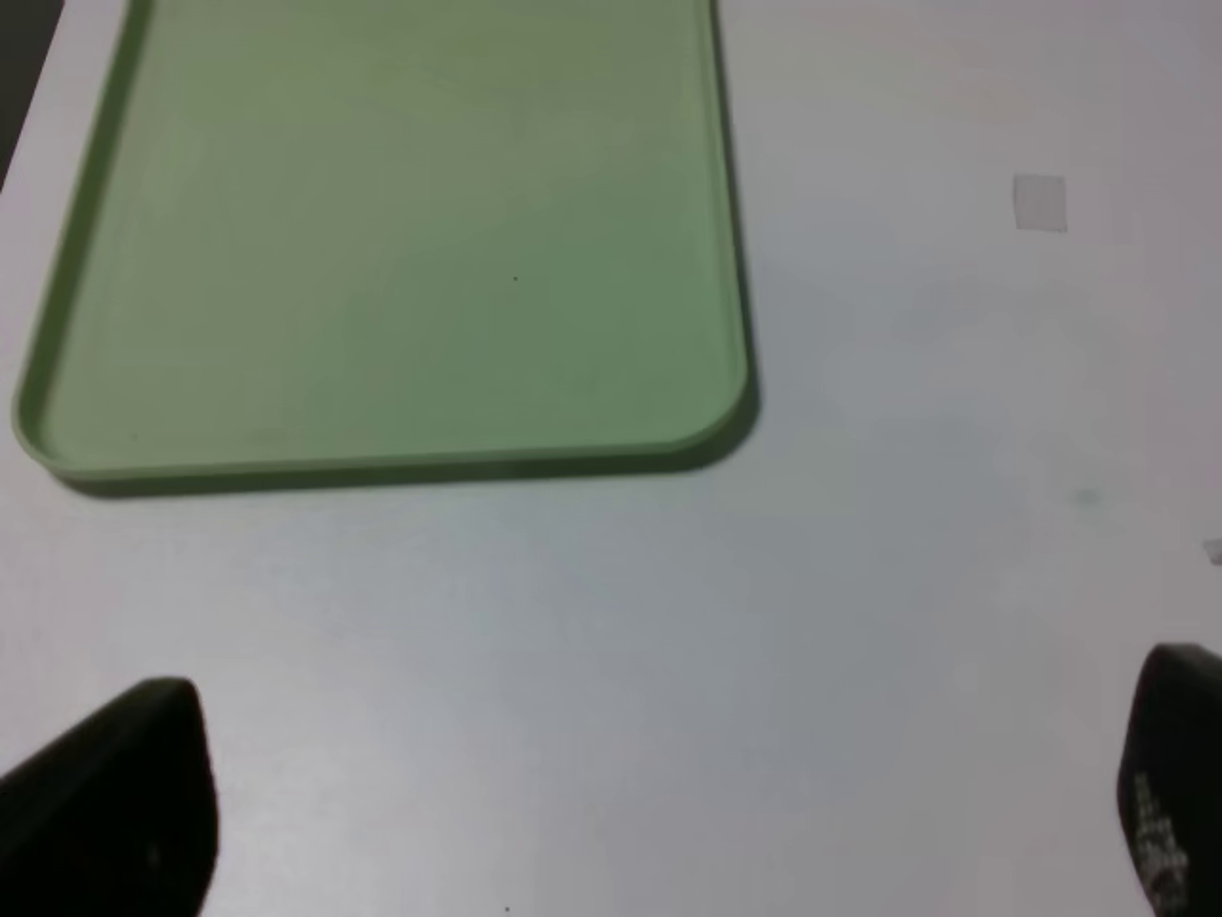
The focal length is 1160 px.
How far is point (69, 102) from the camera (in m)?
0.55
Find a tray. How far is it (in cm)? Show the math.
Position in the image: (384, 230)
Opposite edges: (62, 247), (736, 247)
Size in pixels = 736 - 62 = 674 px
Physical size: about 27.6 cm
Depth = focal length * physical size / size in pixels = 1160 * 27.6 / 674 = 47.5 cm
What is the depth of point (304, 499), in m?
0.42
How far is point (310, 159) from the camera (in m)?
0.50
